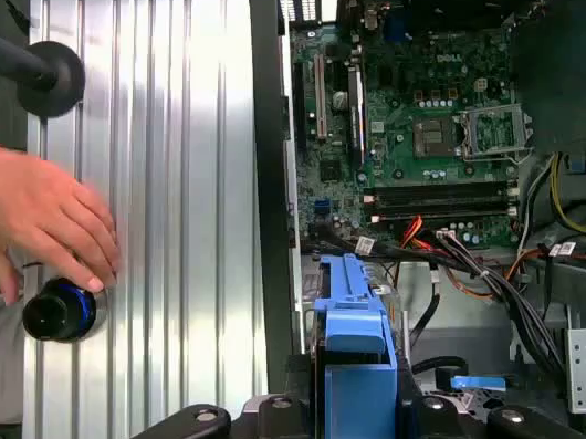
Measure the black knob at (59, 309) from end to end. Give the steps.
Actual size ≈ 6.4 cm
Edges: (59, 278), (59, 342)
Size in pixels = 342 − 278 = 64 px
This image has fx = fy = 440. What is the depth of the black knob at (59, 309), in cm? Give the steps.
Distance = focal length × actual size ÷ size in pixels = 440 × 6.4 ÷ 64 = 44.0 cm
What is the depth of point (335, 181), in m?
0.46
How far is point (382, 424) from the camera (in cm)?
12.5
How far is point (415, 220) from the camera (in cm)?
40.0
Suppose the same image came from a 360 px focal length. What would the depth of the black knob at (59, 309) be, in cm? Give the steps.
Distance = focal length × actual size ÷ size in pixels = 360 × 6.4 ÷ 64 = 36.0 cm
